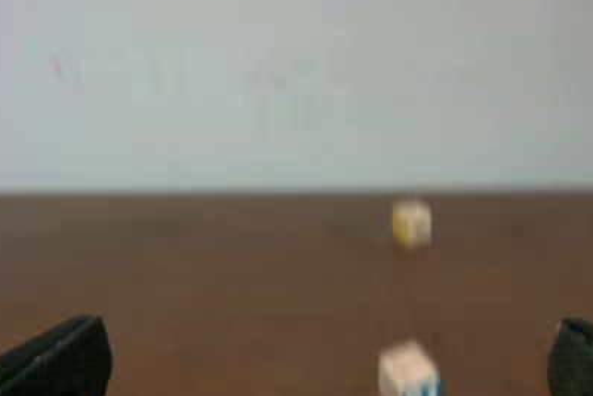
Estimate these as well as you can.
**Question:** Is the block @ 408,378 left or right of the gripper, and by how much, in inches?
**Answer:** About 2.1 inches right, I think.

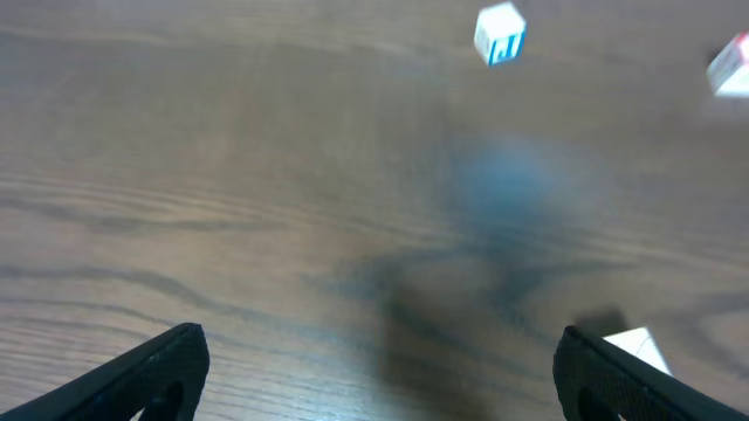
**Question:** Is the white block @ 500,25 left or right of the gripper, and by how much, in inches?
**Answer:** About 4.0 inches right, I think.

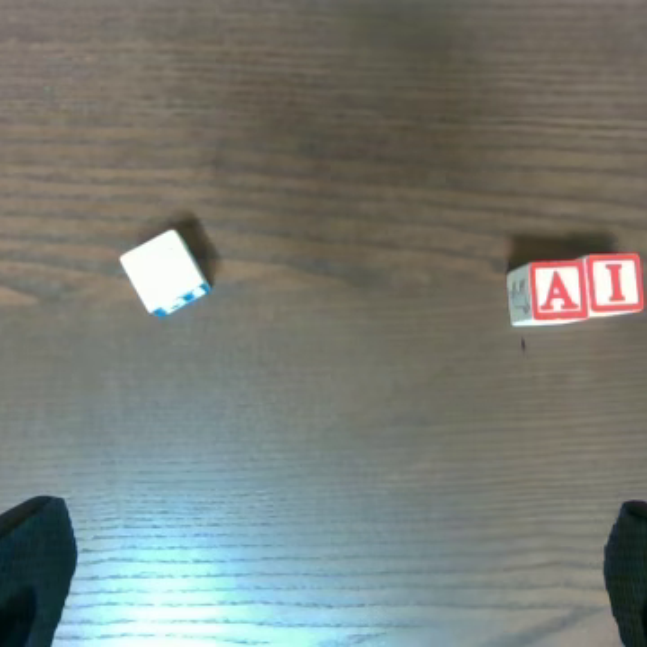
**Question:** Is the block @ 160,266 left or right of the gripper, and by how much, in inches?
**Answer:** About 3.2 inches left, I think.

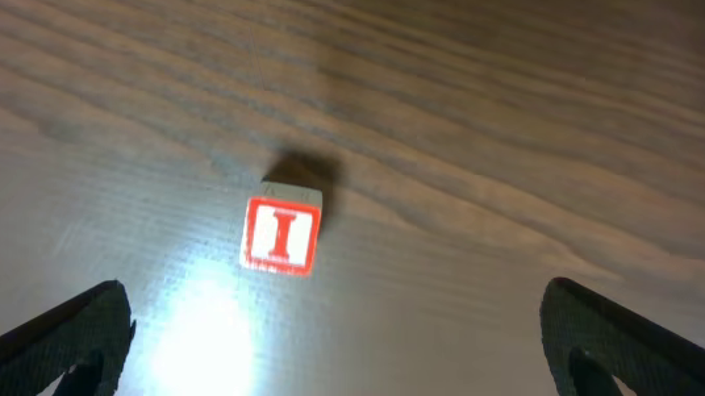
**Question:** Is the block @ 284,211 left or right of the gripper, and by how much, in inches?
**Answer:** About 0.7 inches left, I think.

